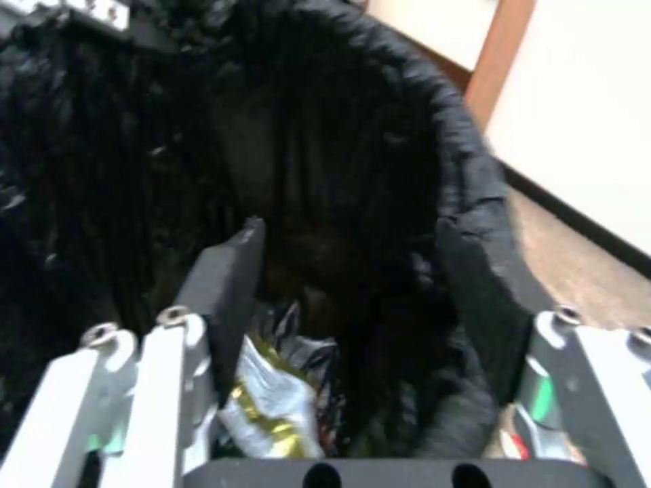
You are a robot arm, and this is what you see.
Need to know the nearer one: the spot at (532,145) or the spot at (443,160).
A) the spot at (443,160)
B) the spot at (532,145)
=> A
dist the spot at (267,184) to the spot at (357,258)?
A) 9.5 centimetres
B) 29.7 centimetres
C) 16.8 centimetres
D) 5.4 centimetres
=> A
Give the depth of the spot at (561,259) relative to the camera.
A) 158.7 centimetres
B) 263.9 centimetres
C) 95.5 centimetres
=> C
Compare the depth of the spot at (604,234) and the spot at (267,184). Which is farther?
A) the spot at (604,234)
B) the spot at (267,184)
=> A
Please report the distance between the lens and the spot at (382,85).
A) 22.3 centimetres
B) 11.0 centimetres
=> A
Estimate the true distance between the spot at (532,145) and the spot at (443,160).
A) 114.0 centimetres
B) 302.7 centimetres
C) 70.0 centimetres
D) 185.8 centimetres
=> A
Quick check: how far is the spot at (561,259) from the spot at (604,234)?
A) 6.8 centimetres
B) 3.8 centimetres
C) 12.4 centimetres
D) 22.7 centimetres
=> D
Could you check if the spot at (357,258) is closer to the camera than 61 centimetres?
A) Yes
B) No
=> A
